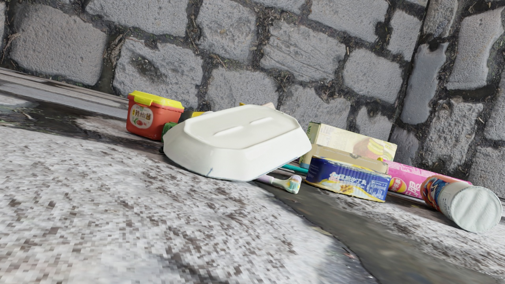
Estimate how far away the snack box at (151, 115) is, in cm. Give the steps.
Opposite edges: (127, 96), (183, 111)
True span across the line of sight ≈ 11.0 cm
Span in the image = √((183 − 127)² + (111 − 96)²) = 58 px
Focal length ≈ 360 px
Depth = focal length × true span / span in the image = 360 × 11.0 / 58 = 68.3 cm
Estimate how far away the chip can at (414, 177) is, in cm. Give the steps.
Opposite edges: (384, 160), (438, 174)
True span across the line of sight ≈ 13.2 cm
Span in the image = √((438 − 384)² + (174 − 160)²) = 56 px
Depth = focal length × true span / span in the image = 360 × 13.2 / 56 = 84.9 cm
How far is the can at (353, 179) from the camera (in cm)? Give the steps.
Opposite edges: (308, 169), (388, 189)
True span across the line of sight ≈ 14.3 cm
Span in the image = √((388 − 308)² + (189 − 169)²) = 82 px
Depth = focal length × true span / span in the image = 360 × 14.3 / 82 = 62.8 cm
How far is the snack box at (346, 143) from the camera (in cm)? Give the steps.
Opposite edges: (306, 130), (395, 153)
True span across the line of sight ≈ 23.2 cm
Span in the image = √((395 − 306)² + (153 − 130)²) = 92 px
Depth = focal length × true span / span in the image = 360 × 23.2 / 92 = 90.8 cm
